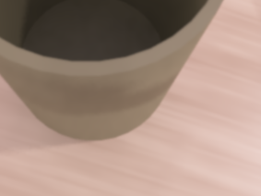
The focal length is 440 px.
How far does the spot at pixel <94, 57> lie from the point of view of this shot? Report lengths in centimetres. 19.7 centimetres
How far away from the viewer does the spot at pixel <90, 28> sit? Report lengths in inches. 7.9 inches
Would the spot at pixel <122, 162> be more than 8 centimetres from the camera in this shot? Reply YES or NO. YES
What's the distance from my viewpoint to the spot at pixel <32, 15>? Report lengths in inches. 7.5 inches
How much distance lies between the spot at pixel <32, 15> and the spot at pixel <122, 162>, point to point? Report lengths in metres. 0.074 metres
